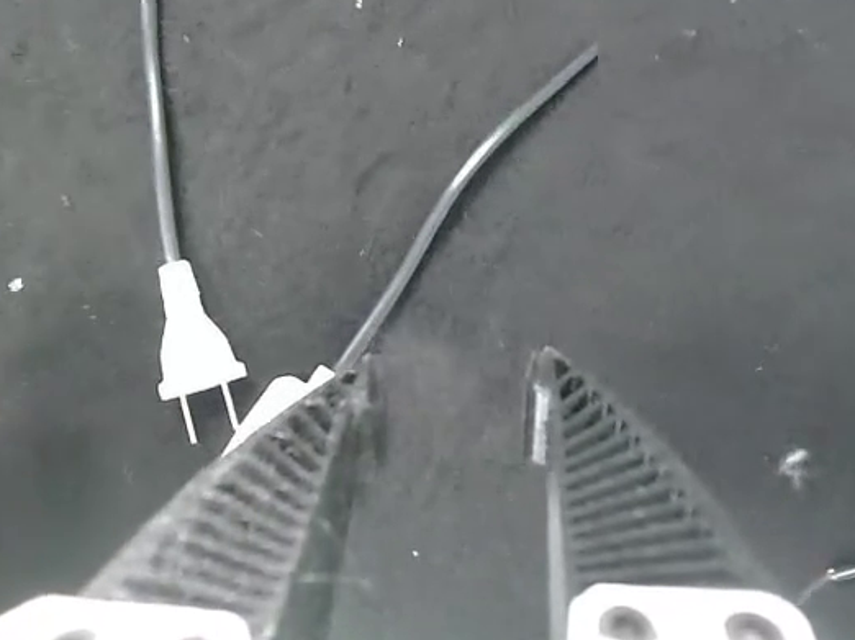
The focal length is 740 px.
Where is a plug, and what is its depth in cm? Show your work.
Position in the image: (199, 360)
Edge pixels: (161, 351), (231, 351)
Span in the image = 231 − 161 = 70 px
True span ≈ 2.1 cm
Distance from the camera = focal length × true span / span in the image = 740 × 2.1 / 70 = 22.2 cm
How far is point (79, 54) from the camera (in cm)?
23.2
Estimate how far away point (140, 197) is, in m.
0.230
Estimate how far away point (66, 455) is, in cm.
22.3
